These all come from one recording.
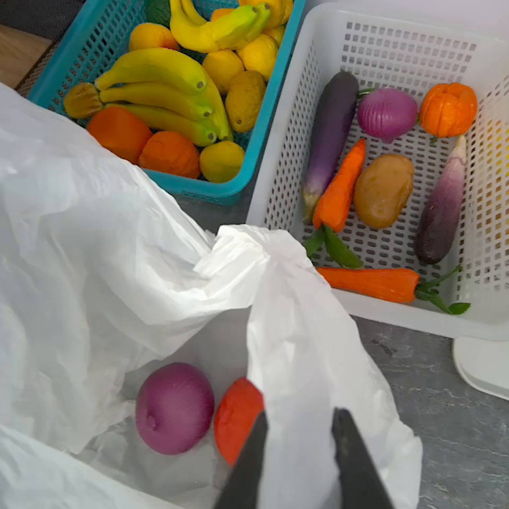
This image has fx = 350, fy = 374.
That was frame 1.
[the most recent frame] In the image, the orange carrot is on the right.
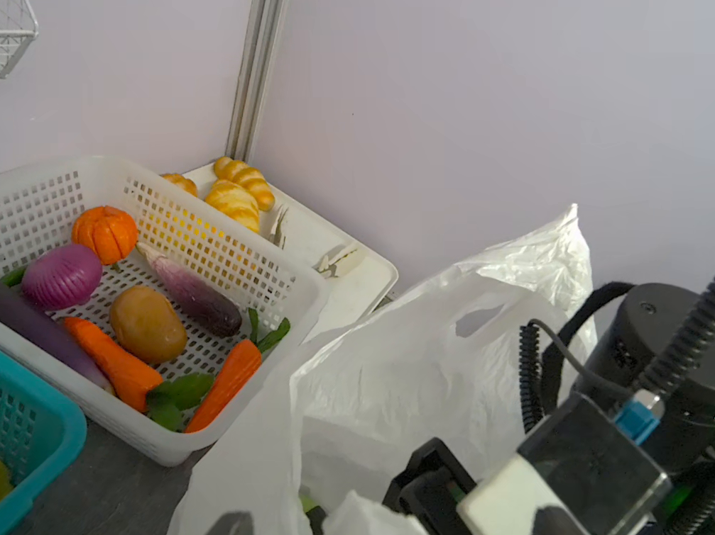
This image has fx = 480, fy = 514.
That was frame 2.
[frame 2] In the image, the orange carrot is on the left.
